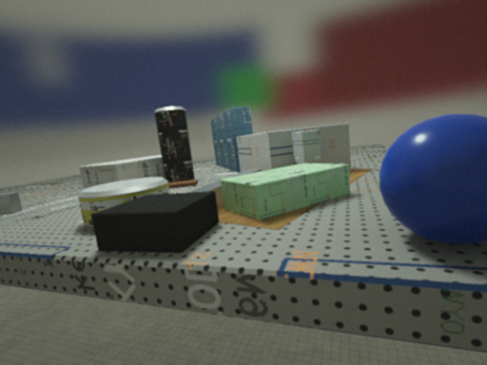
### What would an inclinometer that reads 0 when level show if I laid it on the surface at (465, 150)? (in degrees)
~60 deg

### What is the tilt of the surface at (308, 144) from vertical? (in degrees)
~1 deg

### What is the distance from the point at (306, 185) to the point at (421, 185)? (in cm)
~12.1cm

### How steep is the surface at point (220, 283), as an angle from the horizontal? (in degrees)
~90 deg

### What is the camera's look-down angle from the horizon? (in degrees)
~9 deg

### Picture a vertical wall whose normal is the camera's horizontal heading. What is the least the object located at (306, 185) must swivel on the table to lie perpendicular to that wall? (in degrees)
~59 deg

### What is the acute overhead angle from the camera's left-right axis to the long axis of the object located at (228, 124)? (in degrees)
~75 deg

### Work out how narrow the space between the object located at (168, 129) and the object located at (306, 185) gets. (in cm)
~22.8cm

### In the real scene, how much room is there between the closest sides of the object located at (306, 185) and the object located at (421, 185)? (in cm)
~7.8cm

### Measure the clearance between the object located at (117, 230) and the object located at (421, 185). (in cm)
~11.7cm

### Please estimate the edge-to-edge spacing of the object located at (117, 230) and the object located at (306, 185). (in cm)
~2.4cm

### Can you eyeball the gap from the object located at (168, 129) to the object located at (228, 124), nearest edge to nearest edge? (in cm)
~9.4cm

